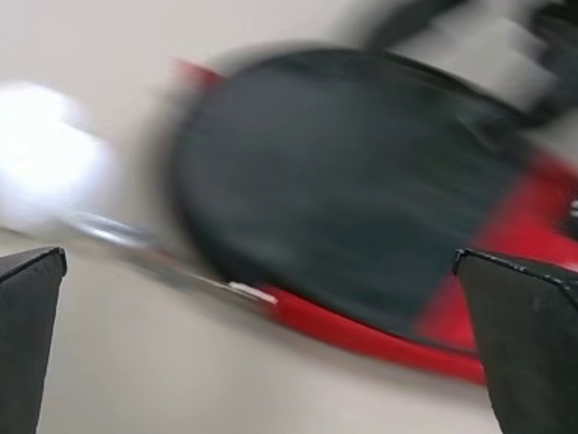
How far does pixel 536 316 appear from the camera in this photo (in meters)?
0.09

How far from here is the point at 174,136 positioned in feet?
0.75

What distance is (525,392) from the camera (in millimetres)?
86

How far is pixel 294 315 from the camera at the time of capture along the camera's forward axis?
0.616 feet

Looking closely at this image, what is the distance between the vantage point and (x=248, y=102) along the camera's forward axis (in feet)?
0.83

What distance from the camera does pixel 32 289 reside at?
8.4 cm

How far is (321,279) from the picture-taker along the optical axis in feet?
0.63

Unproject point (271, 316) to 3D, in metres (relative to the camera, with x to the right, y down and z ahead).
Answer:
(-0.006, 0.033, 0.197)

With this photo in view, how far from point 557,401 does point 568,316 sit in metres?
0.01

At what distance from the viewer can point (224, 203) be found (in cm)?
20.7

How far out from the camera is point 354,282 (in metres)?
0.20

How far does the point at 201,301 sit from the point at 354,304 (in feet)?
0.17

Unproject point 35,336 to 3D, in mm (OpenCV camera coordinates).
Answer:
(-37, 18, 84)

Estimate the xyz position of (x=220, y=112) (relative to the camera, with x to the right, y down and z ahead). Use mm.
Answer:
(-28, -43, 242)
